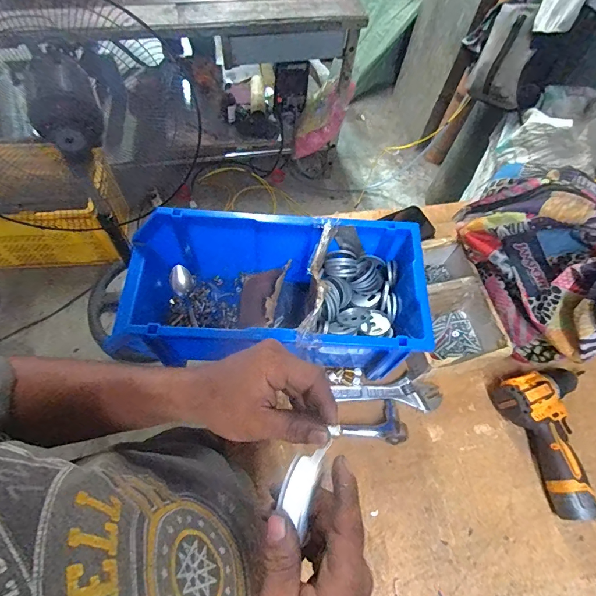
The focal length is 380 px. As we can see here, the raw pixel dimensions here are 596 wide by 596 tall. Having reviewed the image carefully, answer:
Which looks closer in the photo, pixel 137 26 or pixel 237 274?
pixel 237 274

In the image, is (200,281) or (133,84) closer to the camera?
(200,281)

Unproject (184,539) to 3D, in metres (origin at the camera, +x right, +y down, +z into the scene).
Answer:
(-0.084, 0.178, 0.280)

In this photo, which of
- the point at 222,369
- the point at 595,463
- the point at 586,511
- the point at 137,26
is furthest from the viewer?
the point at 137,26

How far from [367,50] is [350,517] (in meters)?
2.294

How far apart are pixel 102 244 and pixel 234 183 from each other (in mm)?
644

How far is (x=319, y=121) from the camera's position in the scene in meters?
1.606

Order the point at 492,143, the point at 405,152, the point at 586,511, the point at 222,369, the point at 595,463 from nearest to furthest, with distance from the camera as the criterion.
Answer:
the point at 222,369 → the point at 586,511 → the point at 595,463 → the point at 492,143 → the point at 405,152

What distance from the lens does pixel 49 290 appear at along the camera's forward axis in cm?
153.2

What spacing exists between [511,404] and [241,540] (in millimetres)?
461

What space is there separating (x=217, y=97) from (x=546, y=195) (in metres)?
1.707

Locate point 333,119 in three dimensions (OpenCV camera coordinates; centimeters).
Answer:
(14.4, -71.8, 152.6)

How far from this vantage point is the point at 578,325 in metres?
0.505

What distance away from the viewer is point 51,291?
1.534m

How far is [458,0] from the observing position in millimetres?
1535

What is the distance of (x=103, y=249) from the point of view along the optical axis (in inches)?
61.06

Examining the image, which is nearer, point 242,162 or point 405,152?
point 242,162

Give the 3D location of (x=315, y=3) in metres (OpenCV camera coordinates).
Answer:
(0.057, -0.970, 1.251)

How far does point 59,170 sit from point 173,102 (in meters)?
0.605

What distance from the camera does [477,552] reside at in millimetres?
542

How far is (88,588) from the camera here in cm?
19.8

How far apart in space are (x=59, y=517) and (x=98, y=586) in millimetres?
43

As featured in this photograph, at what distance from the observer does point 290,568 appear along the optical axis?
23.5 cm
